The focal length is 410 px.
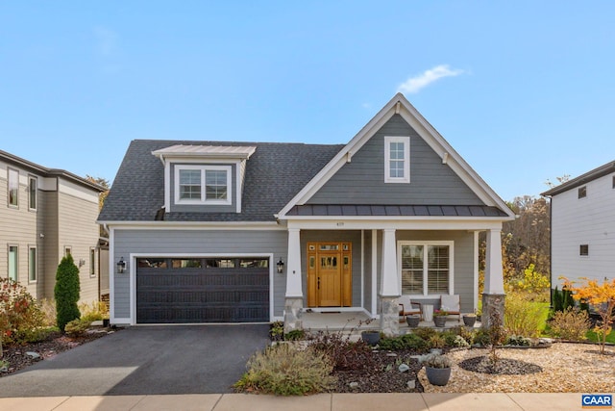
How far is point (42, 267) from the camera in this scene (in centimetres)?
1712

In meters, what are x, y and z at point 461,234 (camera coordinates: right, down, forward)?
(5.09, 0.95, 13.65)

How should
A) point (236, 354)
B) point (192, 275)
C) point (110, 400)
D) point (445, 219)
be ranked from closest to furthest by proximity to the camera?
1. point (110, 400)
2. point (236, 354)
3. point (445, 219)
4. point (192, 275)

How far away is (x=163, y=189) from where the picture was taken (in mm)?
14828

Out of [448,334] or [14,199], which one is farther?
[14,199]

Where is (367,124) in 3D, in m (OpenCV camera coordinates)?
(1.76, -2.37, 12.13)

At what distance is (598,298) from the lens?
380 inches

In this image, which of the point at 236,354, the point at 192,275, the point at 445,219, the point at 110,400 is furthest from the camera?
the point at 192,275

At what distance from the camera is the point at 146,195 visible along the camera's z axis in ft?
47.4

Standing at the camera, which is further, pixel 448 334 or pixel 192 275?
pixel 192 275

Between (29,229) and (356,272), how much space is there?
42.5ft

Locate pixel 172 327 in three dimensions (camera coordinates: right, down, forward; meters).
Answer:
(-4.30, 3.88, 13.15)

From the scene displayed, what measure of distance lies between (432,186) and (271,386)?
789 cm

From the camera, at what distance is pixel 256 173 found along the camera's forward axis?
1560 cm

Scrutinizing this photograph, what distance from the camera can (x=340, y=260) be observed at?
14.3 m

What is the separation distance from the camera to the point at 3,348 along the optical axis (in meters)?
10.3

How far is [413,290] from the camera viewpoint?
1325 cm

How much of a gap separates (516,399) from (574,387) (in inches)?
52.9

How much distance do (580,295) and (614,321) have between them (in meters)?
6.01

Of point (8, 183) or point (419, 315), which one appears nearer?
point (419, 315)

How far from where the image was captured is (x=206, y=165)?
14.1 m

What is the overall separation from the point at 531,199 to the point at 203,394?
34.3 metres

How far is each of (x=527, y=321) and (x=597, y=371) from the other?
3.15 m
